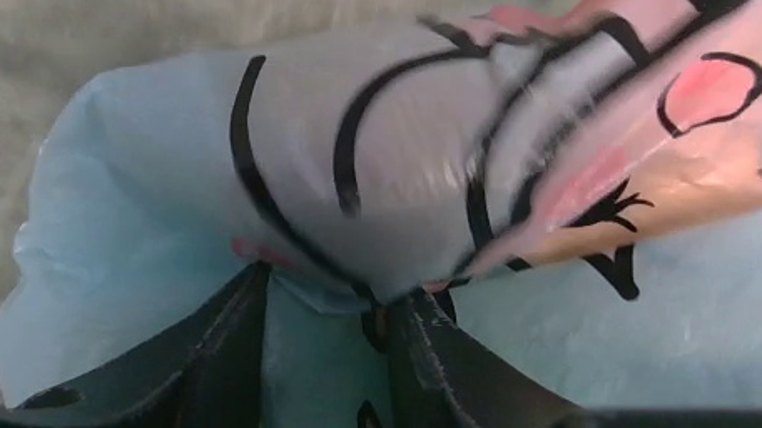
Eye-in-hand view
Q1. For the bag @ (x=156, y=199), what's the left/right correction for the gripper? Roughly is fine. Tell me briefly.
A1. Just about 3cm left.

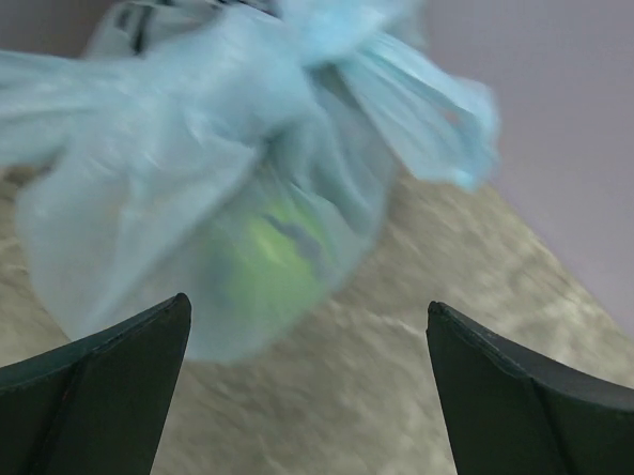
Q2. For the plastic bag @ (x=186, y=193), what's the left/right correction for the gripper? Roughly is fine. Tell me briefly.
A2. Just about 5cm left.

